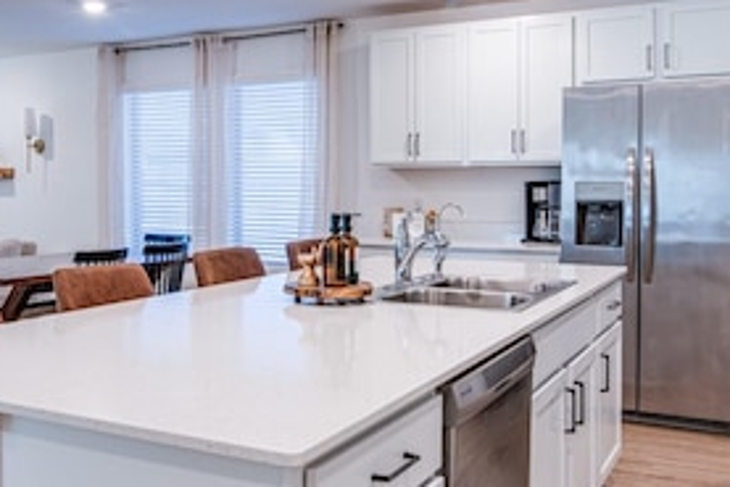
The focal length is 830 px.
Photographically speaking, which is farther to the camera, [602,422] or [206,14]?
[206,14]

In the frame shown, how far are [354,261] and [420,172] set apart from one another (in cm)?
337

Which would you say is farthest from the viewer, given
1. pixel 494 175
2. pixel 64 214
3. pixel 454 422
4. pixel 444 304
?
pixel 64 214

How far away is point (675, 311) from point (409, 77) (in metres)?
2.27

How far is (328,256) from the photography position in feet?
9.11

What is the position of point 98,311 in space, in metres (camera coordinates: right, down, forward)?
(-0.80, 0.20, 2.48)

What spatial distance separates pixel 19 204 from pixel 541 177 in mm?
5281

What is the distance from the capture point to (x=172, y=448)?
1.39m

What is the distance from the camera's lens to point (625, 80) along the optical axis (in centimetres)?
495

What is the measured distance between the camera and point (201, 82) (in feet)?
22.6

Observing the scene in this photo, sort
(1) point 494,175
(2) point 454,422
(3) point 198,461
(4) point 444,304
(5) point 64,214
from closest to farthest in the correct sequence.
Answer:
1. (3) point 198,461
2. (2) point 454,422
3. (4) point 444,304
4. (1) point 494,175
5. (5) point 64,214

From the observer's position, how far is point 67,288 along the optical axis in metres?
2.63

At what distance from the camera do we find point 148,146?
7344 mm

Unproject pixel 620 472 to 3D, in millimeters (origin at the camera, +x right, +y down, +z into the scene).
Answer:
(1160, 1031, 4024)

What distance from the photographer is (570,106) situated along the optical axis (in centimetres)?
482

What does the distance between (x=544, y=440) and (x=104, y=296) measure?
1.46m

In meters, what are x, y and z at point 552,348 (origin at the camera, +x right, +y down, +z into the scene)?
(0.56, 0.31, 2.62)

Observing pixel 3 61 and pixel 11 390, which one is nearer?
pixel 11 390

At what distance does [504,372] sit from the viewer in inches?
81.5

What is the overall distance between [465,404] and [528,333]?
20.7 inches

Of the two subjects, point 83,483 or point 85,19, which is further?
point 85,19

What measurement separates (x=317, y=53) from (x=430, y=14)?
946 mm

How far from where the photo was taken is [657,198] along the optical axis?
459 centimetres
